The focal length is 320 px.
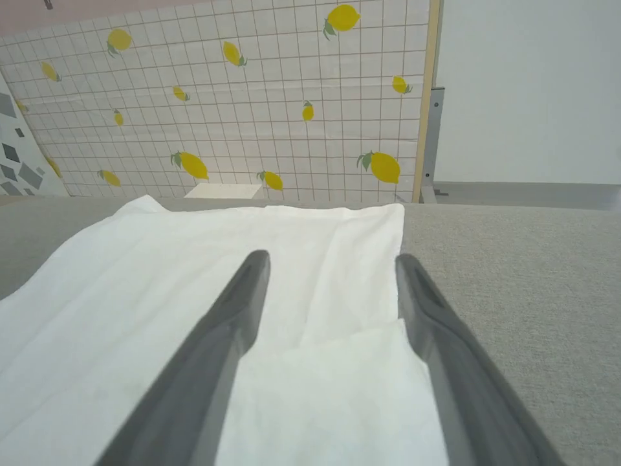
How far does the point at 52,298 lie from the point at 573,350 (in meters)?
0.43

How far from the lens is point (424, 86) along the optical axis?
0.73 m

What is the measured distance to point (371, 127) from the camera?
0.81 metres

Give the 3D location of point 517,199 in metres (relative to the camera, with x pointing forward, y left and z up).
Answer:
(0.985, -0.661, 0.106)

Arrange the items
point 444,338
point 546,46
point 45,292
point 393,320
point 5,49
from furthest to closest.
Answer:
point 5,49 → point 546,46 → point 45,292 → point 393,320 → point 444,338

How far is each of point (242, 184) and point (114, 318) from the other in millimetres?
767

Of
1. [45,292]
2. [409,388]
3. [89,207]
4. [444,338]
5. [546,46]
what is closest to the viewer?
[444,338]

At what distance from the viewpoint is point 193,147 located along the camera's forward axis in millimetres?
971

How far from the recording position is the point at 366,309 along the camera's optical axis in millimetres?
249

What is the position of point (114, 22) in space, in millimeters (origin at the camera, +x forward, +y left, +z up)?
(806, 503, 542)

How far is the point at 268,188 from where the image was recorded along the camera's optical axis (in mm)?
990

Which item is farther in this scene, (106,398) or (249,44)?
(249,44)

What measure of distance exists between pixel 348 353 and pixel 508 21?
0.91 meters

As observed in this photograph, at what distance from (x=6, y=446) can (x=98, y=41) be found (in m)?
1.00

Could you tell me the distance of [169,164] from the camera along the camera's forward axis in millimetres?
1025

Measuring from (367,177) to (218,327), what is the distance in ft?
2.79

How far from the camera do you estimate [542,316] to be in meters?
0.23

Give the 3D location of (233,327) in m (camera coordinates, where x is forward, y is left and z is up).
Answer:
(0.080, 0.019, -0.024)

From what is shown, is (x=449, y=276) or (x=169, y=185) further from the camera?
(x=169, y=185)

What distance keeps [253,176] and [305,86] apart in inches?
12.31

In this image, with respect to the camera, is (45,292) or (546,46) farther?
(546,46)

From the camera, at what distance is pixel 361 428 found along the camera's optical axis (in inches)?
7.12

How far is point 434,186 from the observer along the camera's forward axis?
1.02 m
